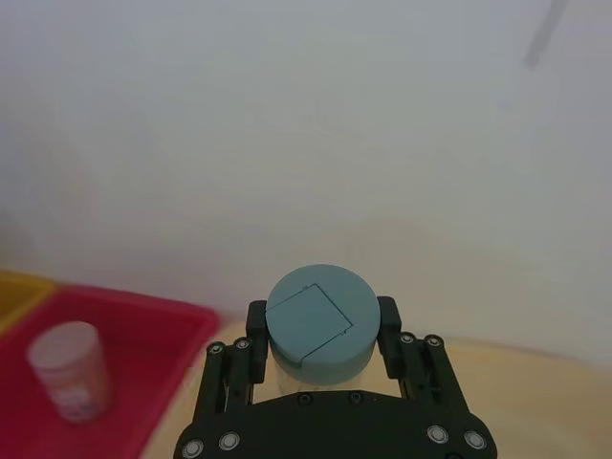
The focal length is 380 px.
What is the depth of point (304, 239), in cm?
31.8
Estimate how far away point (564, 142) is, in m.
0.241
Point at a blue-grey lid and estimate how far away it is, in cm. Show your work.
Pixel: (321, 321)
Edges: (322, 264), (322, 383)
Size in pixels = 383 − 264 = 119 px
True size ≈ 5.1 cm
Depth = focal length × true size / size in pixels = 380 × 5.1 / 119 = 16.3 cm
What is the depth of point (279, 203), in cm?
30.7
